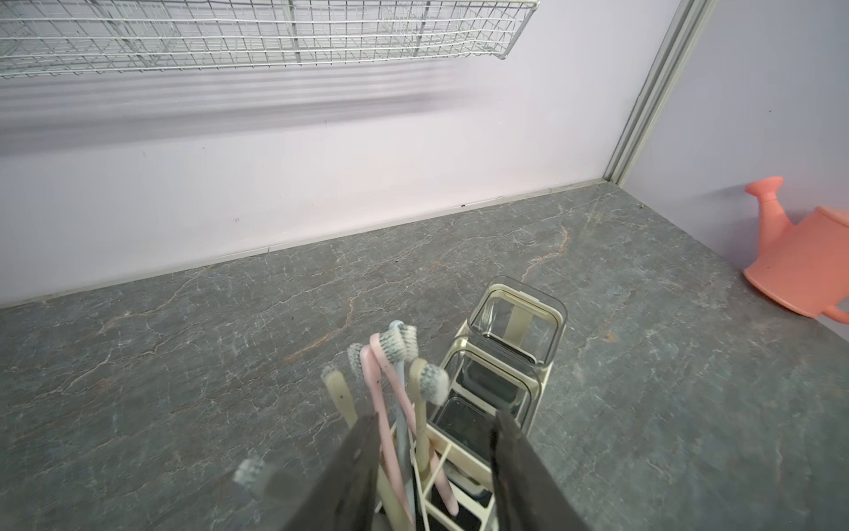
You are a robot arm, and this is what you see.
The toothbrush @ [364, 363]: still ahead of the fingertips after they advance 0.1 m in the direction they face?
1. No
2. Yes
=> 1
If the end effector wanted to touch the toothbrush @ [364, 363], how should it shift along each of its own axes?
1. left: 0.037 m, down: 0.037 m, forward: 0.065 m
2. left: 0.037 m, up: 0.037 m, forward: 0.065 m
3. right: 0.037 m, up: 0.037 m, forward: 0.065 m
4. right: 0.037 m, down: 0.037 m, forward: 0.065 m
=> 1
